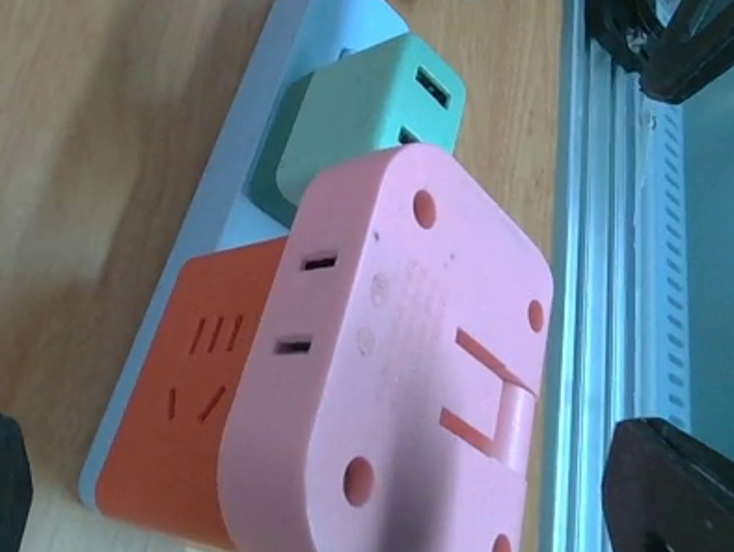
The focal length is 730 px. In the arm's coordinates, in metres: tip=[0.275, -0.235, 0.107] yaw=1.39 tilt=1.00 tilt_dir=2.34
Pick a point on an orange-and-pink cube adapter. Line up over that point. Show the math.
Orange-and-pink cube adapter: pixel (375, 372)
Going straight down, the gripper lands at: (317, 456)
Gap right in the picture: about 0.003 m
Gap up in the picture: about 0.010 m
Picture right, in the arm's axes = (cos(yaw), sin(yaw)) = (cos(1.39), sin(1.39)) = (0.180, 0.984)
Picture up, in the arm's axes = (-sin(yaw), cos(yaw)) = (-0.984, 0.180)
Move = gap right * picture right + gap up * picture up = 0.003 * (0.180, 0.984) + 0.010 * (-0.984, 0.180) = (-0.009, 0.005) m
Goal = tip + move = (0.275, -0.235) + (-0.009, 0.005) = (0.266, -0.230) m
Distance to move = sqrt((-0.009)^2 + 0.005^2) = 0.010 m
Lined up before moving (within 0.02 m)? 0.010 < 0.02, so yes
